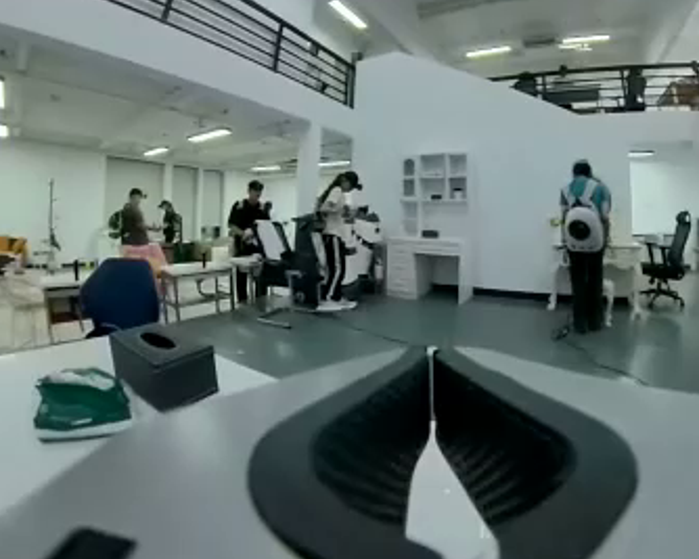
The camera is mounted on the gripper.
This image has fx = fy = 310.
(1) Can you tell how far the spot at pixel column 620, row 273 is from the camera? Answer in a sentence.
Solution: Looking through the camera, the spot at pixel column 620, row 273 is about 2.76 metres away.
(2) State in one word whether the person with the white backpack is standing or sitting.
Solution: Standing
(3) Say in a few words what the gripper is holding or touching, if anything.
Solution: Nothing that can be seen
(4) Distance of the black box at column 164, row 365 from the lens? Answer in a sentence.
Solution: The picture puts the black box at column 164, row 365 at a depth of 0.52 metres.
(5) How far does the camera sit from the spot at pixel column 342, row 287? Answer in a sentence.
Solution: Measured from the camera, the spot at pixel column 342, row 287 is 3.83 metres away.
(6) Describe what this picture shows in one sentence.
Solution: A dark gripper is over a pale table in a large white-walled room where several people stand among desks and chairs.
